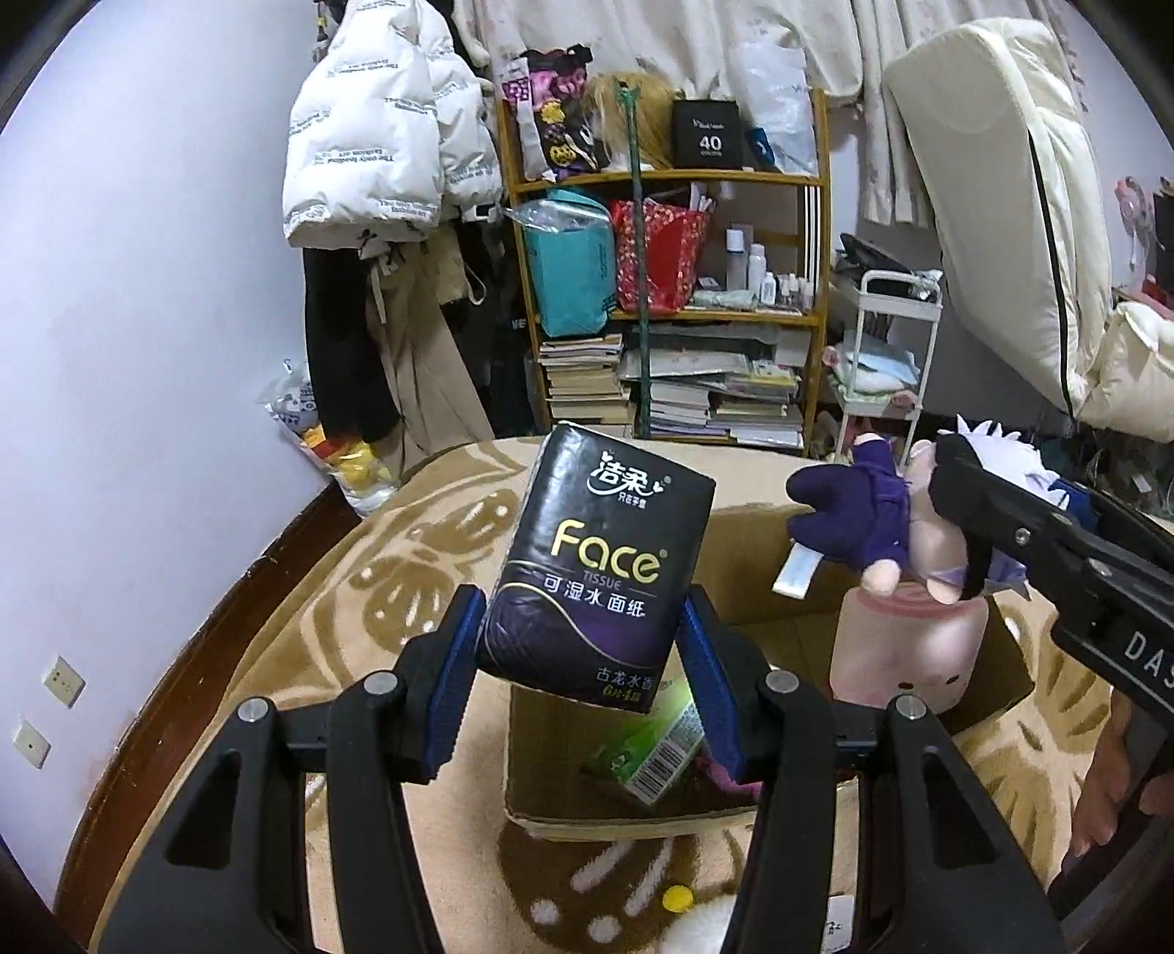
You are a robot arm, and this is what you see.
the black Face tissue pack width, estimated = 0.044 m
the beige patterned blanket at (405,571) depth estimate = 0.380 m
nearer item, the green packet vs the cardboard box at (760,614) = the green packet
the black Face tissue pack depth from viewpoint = 0.103 m
